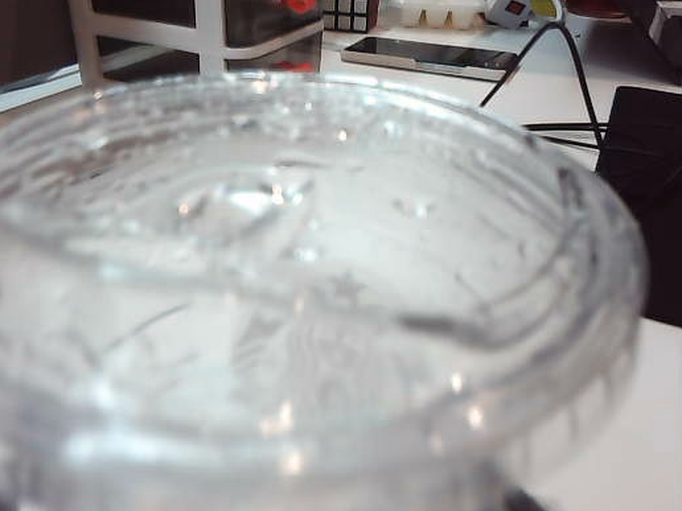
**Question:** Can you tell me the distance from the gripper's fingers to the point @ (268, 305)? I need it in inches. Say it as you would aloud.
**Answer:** Seven inches

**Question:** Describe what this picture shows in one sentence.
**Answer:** A clear, round, shiny object fills the foreground on a white surface, with a phone-like slab, a black cable, a puzzle cube and a drawer unit with a white frame behind it.

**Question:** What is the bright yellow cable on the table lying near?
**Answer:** The cable is black, not yellow; it's near a dark flat object.

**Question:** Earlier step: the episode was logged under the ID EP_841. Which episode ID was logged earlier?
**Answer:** EP_841

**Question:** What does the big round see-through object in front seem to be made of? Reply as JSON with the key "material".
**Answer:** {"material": "clear plastic"}

